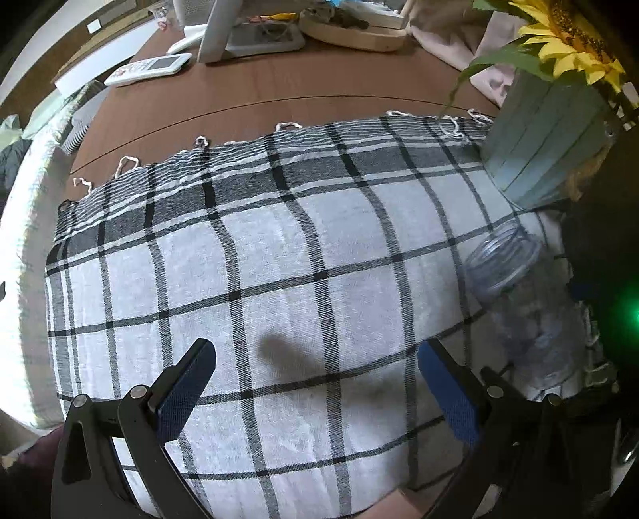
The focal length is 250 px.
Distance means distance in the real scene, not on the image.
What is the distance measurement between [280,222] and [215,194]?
0.054 m

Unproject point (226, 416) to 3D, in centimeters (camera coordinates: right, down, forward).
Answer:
(-5.7, 9.1, 12.7)

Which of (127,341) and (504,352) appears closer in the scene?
(127,341)

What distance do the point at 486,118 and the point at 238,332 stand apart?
0.365 meters

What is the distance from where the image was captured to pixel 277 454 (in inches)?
4.86

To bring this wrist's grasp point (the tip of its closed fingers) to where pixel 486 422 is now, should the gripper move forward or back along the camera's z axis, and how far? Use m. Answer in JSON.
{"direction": "back", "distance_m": 0.081}

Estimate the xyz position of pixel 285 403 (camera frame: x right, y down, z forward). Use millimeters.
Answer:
(-19, 80, 132)

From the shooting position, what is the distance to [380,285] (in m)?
0.154

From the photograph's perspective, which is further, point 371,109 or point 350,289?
point 371,109

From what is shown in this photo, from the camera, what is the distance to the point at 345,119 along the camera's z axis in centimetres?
19.6

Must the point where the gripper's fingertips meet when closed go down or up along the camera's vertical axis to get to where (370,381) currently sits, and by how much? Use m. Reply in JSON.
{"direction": "down", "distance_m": 0.034}

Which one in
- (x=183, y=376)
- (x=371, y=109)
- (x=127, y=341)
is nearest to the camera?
(x=183, y=376)

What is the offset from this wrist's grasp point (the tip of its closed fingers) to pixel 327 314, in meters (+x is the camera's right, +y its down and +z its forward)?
(0.007, -0.008, 0.016)

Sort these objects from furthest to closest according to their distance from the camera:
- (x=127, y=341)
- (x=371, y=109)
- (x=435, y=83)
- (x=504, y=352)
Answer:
(x=435, y=83) → (x=371, y=109) → (x=504, y=352) → (x=127, y=341)

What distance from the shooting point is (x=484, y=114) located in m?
0.239

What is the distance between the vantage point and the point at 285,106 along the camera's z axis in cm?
19.7

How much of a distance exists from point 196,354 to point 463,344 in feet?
0.558

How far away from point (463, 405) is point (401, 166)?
0.178 m

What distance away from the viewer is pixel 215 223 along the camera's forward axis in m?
0.156

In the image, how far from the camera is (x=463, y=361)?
0.485ft

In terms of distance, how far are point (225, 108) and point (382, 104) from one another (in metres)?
0.161

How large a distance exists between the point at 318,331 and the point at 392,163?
0.471 feet

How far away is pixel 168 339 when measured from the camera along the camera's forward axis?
0.135 metres

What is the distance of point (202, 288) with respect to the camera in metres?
0.145

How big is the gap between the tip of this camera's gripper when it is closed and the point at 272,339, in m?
0.029

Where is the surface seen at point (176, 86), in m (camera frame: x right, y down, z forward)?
(-0.175, -0.231, 0.202)

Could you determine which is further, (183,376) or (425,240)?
(425,240)
